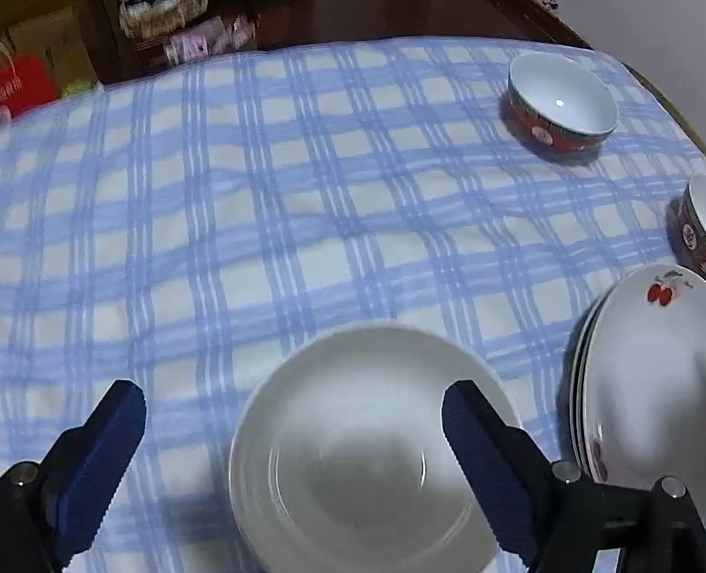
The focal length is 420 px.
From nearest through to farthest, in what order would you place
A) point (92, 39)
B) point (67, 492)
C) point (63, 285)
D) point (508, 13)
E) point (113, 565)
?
point (67, 492) < point (113, 565) < point (63, 285) < point (92, 39) < point (508, 13)

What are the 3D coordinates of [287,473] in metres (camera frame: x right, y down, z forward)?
(-0.031, 0.095, 0.197)

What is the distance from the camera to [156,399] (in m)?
0.219

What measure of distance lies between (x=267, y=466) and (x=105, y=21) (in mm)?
1343

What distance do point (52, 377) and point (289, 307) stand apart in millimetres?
169

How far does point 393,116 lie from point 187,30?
94.0 centimetres

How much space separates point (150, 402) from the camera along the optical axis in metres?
0.218

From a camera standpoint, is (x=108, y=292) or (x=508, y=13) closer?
(x=108, y=292)

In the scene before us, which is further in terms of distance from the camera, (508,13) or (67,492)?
(508,13)

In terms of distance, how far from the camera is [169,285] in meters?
0.259

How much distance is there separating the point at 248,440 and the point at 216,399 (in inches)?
2.39

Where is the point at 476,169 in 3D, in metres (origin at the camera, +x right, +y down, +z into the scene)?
(0.101, -0.092, 0.320)

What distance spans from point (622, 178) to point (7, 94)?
1076 millimetres

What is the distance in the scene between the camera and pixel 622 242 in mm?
302

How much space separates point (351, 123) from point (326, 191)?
8.2 centimetres

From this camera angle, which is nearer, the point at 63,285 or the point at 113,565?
the point at 113,565

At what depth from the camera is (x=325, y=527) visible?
193 mm

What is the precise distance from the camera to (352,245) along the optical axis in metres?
0.263

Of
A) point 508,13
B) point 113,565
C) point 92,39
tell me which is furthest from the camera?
point 508,13

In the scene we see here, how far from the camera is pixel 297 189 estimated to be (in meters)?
0.301

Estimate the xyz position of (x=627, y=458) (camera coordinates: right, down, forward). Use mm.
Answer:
(189, 115, 222)

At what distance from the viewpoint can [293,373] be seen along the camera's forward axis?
0.623 feet

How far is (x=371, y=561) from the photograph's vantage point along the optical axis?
0.177 metres
